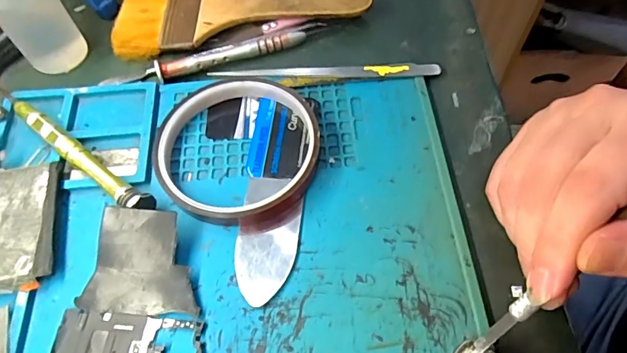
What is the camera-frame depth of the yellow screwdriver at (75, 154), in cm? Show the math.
Opposite edges: (12, 101), (154, 209)
Real size across the view ≈ 9.4 cm
Size in pixels = √((154 - 12)² + (209 - 101)²) = 178 px
Focal length ≈ 440 px
Depth = focal length · real size / size in pixels = 440 · 9.4 / 178 = 23.2 cm
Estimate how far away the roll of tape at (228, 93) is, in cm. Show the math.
Opposite edges: (153, 151), (319, 151)
Real size across the view ≈ 8.8 cm
Size in pixels = 319 - 153 = 166 px
Depth = focal length · real size / size in pixels = 440 · 8.8 / 166 = 23.3 cm
